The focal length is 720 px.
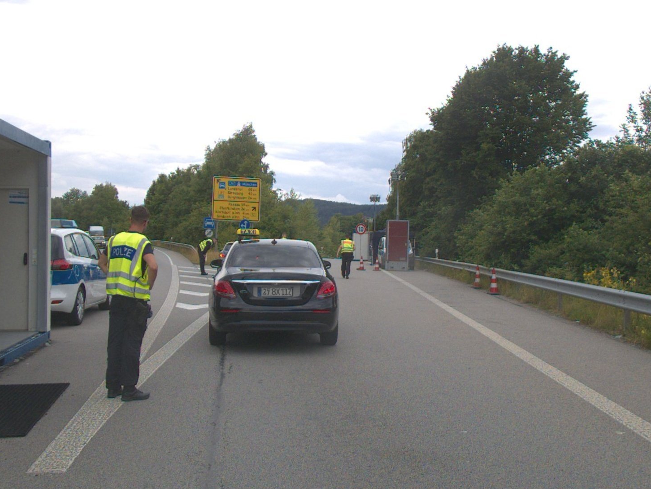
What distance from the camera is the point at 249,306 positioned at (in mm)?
9316

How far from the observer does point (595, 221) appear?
21761 millimetres

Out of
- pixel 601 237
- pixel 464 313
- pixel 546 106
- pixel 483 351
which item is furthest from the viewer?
pixel 546 106

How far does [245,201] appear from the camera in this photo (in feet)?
166

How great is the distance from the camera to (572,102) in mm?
43212

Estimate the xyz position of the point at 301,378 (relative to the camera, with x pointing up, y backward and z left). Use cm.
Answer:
(-140, -793, 26)

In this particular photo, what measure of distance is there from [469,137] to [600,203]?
19.2 metres

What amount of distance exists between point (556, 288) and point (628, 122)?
51.1 ft

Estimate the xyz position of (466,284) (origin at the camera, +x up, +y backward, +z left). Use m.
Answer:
(-1.41, -27.10, -5.25)

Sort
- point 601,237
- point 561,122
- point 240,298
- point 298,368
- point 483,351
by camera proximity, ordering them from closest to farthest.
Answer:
point 298,368 < point 240,298 < point 483,351 < point 601,237 < point 561,122

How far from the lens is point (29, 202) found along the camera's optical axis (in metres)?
10.6

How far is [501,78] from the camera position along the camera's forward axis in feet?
131

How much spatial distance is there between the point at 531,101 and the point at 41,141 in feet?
108

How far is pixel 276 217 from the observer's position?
60.2m

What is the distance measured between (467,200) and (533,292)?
74.2 feet

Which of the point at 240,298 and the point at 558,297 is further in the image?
the point at 558,297

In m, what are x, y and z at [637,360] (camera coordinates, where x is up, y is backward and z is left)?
(-1.47, -9.69, -4.16)

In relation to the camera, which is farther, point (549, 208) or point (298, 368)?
point (549, 208)

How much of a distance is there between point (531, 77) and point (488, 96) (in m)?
2.79

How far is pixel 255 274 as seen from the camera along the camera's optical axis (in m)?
9.25

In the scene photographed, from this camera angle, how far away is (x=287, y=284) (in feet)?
31.0

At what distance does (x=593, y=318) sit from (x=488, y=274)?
10.5m

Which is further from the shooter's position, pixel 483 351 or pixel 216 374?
pixel 483 351
